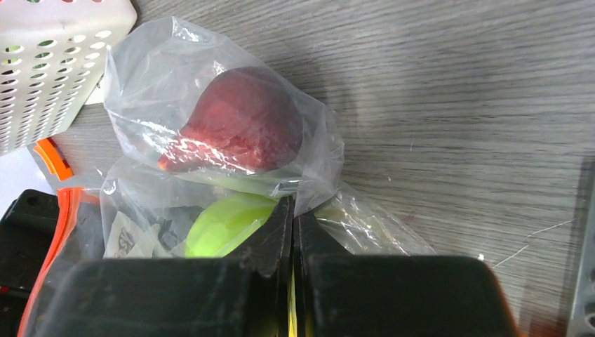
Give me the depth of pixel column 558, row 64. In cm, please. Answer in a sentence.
Pixel column 558, row 64 sits about 9.3 cm away.
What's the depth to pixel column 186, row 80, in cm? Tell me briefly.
12.8 cm from the camera.
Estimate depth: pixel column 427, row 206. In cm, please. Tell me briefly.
14.1 cm or so.
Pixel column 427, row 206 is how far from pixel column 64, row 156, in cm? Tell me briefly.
51.5 cm
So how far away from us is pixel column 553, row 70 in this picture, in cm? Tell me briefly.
Maybe 9.4 cm.
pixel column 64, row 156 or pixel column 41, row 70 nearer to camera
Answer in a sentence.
Pretty sure it's pixel column 41, row 70.
